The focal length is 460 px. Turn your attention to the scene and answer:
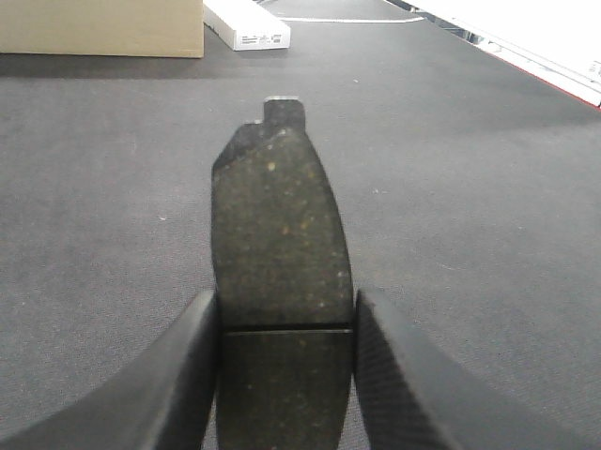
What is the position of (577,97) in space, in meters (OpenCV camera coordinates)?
(0.633, -0.238, 1.019)

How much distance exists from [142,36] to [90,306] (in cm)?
68.0

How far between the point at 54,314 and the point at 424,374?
40.1cm

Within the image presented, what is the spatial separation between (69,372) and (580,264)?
0.532 meters

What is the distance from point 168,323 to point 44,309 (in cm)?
10.9

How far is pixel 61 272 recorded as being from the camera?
0.446 metres

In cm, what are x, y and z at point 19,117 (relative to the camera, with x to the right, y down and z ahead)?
(-40.1, -13.1, 69.7)

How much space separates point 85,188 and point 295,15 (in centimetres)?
104.0

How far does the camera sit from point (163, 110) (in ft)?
2.507

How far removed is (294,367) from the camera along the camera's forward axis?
0.118 m

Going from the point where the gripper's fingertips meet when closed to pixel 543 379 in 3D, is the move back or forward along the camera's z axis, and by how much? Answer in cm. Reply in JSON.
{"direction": "forward", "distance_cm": 27.7}

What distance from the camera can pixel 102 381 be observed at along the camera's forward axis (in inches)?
14.04

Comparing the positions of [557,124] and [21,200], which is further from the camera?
[557,124]

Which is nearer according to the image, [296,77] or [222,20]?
[296,77]

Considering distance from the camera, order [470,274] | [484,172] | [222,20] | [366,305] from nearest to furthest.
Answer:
[366,305]
[470,274]
[484,172]
[222,20]

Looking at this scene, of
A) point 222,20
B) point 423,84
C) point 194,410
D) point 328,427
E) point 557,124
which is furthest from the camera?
point 222,20

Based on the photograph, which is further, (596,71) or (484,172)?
(596,71)

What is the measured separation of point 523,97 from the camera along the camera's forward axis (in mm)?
984

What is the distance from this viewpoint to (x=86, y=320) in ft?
1.320

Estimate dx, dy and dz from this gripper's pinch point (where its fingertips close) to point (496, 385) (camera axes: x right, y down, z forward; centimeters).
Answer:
(17.3, 12.1, 26.7)

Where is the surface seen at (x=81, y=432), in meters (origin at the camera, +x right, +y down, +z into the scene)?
(-0.027, 0.030, 0.060)

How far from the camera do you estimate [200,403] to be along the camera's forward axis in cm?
9.2

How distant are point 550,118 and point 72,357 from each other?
2.956ft

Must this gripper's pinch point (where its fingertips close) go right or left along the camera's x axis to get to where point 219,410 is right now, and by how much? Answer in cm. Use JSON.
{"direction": "left", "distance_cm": 2.0}

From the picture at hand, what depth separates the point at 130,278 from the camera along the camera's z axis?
44.6 cm

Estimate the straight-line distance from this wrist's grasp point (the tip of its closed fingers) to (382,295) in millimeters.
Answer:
26

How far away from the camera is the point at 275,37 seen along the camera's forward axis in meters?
1.075
